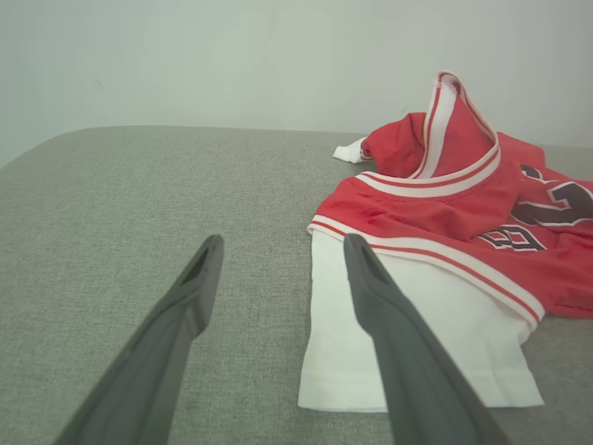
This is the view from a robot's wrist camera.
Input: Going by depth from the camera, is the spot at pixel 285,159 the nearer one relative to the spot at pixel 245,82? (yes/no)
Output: yes
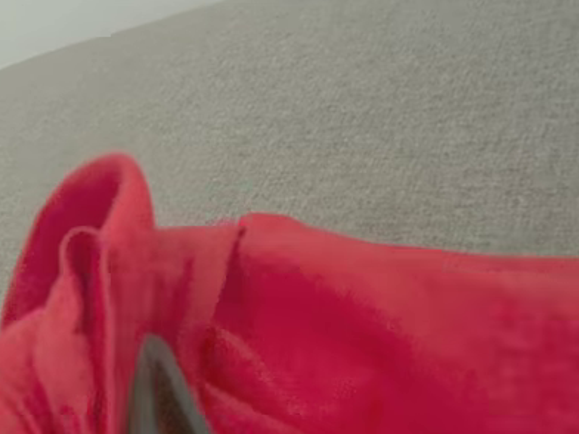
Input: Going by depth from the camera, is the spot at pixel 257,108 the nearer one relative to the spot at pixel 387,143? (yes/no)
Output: no
